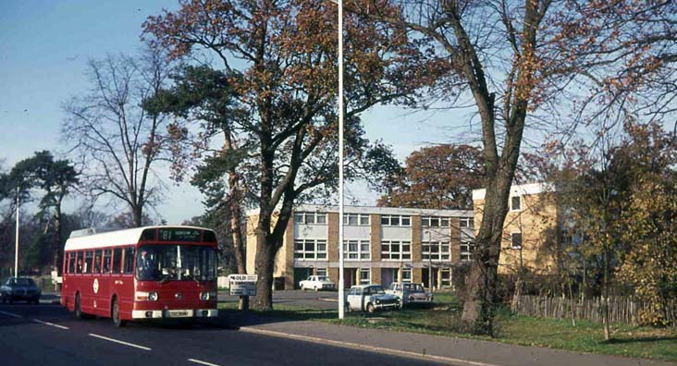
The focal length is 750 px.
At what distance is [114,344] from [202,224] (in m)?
15.9

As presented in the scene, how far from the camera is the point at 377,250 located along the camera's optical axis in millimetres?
74938

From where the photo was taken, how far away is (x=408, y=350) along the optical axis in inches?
648

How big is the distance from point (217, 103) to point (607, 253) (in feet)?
49.9

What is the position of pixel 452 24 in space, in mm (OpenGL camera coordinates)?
(3227, 4481, -21234)

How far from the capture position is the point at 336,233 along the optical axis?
7569 centimetres

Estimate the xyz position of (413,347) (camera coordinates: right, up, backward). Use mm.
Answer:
(1714, -3734, -17094)

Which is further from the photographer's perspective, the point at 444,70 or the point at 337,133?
the point at 337,133

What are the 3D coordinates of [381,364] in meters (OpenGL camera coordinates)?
(0.83, -3.52, -14.55)

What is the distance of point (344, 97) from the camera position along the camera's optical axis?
28.0m

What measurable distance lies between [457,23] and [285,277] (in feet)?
185

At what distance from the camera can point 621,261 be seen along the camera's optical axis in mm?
23031

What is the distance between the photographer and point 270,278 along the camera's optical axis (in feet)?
104

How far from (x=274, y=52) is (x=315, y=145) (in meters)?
4.19

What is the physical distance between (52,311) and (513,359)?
26066mm

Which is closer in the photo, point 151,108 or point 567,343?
point 567,343

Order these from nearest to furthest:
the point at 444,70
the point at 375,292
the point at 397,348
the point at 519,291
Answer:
1. the point at 397,348
2. the point at 444,70
3. the point at 519,291
4. the point at 375,292

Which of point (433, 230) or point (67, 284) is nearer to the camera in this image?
point (433, 230)

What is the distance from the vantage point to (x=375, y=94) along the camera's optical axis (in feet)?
91.9

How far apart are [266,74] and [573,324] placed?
634 inches

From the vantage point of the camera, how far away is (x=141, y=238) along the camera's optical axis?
22422 mm

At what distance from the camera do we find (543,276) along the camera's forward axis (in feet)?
117

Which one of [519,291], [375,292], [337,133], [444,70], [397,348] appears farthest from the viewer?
[375,292]
